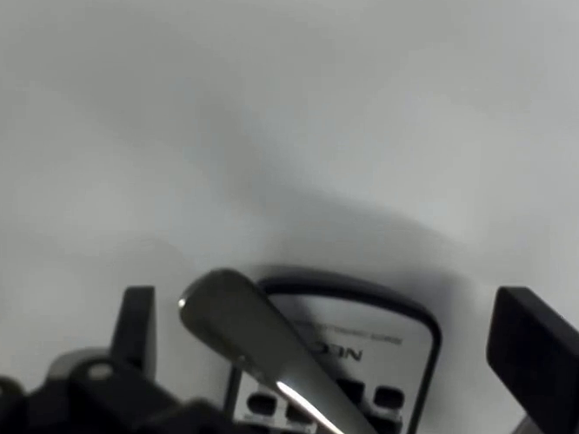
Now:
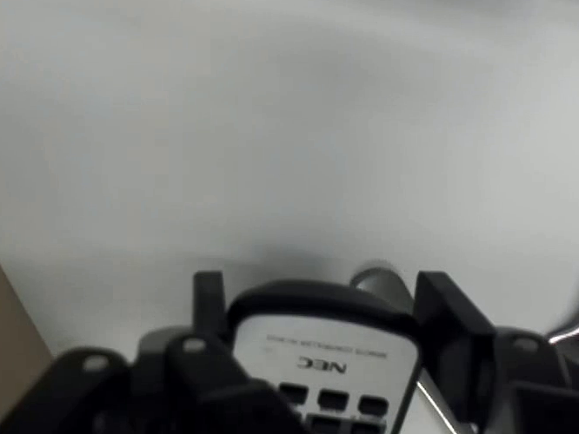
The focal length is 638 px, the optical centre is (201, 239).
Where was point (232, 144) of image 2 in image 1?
[225, 66]
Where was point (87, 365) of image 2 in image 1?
on the gripper
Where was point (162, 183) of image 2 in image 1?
[124, 98]
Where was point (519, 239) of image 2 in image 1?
[552, 265]
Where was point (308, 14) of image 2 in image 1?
out of view
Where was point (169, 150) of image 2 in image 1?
[143, 56]
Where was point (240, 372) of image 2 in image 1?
on the gripper
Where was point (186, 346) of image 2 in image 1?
on the gripper
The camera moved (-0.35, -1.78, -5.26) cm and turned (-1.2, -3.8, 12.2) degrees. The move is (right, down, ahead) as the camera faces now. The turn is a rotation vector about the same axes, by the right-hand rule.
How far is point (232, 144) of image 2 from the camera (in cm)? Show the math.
In image 1: (225, 66)
Lens distortion: small
Corrected for the turn = (225, 66) rotated by (1.2, 3.8, -12.2) degrees = (229, 45)
Shift in y = 45 − 144 = -99 px
Pixels from centre = 45 − 239 = -194 px
Depth = (focal length × move down − pixels from centre × move ahead) ÷ shift = (638 × (-1.78) − (-194) × (-5.26)) ÷ (-99) = (-1135.64 − 1020.44) ÷ (-99) = -2156.08 ÷ (-99) = 21.8 cm
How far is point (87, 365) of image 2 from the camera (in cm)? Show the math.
In image 1: it moves with the camera, so can't triangulate
Estimated depth ≈ 11.5 cm
